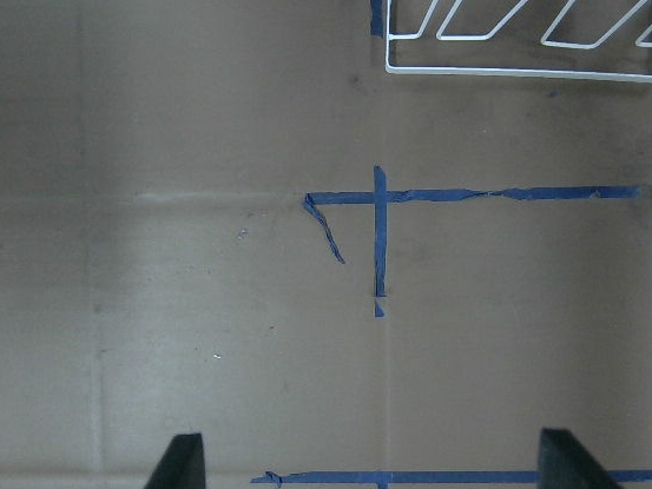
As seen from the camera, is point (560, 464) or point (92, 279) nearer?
point (560, 464)

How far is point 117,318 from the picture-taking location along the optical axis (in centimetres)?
47.2

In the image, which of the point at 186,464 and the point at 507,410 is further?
the point at 507,410

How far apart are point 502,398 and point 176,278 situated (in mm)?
295

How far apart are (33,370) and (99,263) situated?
0.11 metres

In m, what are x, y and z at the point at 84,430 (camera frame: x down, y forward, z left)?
(0.162, 0.476, 0.210)

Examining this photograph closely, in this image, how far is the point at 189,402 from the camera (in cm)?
47.2

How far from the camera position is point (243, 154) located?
0.46 meters

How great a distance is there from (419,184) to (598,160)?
0.490 feet

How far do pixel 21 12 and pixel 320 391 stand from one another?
0.41 metres

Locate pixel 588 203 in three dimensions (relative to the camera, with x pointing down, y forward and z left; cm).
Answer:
(-3.4, 45.5, -21.9)

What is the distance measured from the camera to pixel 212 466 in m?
0.47

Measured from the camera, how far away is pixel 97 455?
1.563 feet

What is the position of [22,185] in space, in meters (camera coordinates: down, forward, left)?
(-0.051, 0.471, 0.260)

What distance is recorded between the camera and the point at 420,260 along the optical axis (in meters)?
0.46

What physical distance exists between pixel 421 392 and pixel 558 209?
0.19 metres

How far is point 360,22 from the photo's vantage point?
0.46 m

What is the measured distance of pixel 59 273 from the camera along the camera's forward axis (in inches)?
18.60

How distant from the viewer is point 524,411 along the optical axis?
462 mm

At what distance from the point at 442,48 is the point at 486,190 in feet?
0.40
